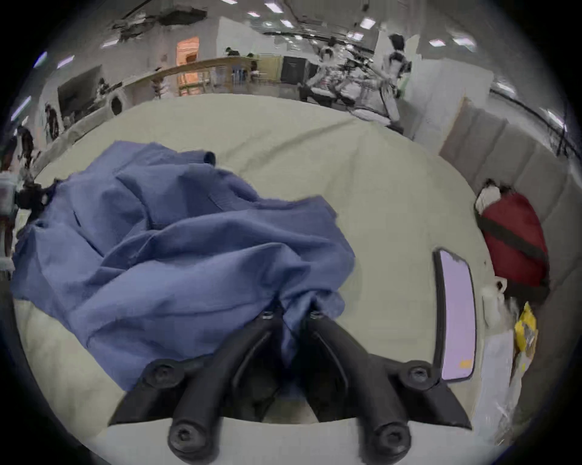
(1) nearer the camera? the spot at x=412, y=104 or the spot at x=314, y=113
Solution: That's the spot at x=314, y=113.
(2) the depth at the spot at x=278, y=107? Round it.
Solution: Its depth is about 19 inches.
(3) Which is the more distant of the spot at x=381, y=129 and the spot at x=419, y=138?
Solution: The spot at x=419, y=138 sits farther back.
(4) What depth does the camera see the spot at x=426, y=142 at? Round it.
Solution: Approximately 72 inches.
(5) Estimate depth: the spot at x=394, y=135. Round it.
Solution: I'd estimate 21 inches.
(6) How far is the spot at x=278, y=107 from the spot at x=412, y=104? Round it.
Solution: 127 inches
